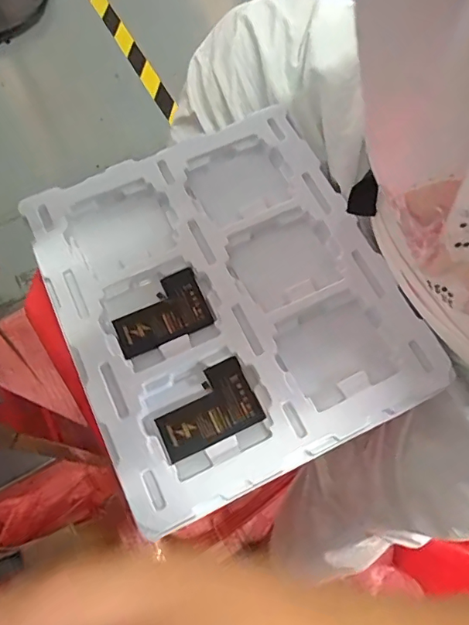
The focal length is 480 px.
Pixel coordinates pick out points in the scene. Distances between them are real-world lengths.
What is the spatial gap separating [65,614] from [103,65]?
1.24 metres

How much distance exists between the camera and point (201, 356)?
397 millimetres

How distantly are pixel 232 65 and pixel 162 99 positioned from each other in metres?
0.75

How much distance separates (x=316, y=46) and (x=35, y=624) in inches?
19.63

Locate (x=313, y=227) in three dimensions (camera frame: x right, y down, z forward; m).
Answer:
(0.074, -0.079, 0.442)

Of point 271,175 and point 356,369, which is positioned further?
point 271,175

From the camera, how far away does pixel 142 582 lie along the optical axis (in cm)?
13.9

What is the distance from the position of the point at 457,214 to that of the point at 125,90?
1182mm

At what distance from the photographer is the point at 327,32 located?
46.5 cm

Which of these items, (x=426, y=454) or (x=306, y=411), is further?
(x=426, y=454)

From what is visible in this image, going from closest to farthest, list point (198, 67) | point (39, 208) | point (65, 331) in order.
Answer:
point (65, 331), point (39, 208), point (198, 67)

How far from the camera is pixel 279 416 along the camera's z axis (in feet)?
1.23

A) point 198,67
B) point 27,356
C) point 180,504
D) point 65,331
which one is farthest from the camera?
point 27,356

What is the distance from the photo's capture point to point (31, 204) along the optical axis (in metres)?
0.44

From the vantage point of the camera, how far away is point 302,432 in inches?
14.54

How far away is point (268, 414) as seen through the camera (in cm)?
37.9

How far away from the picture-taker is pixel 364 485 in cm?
52.1

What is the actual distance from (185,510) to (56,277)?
0.22 metres

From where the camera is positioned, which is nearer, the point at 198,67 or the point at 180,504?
the point at 180,504

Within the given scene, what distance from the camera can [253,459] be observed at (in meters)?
0.37

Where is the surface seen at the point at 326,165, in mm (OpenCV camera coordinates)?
(90, -144, 467)

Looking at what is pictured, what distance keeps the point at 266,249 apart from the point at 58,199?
0.20m

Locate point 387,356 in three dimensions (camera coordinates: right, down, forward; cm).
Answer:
(12.8, 3.7, 40.0)
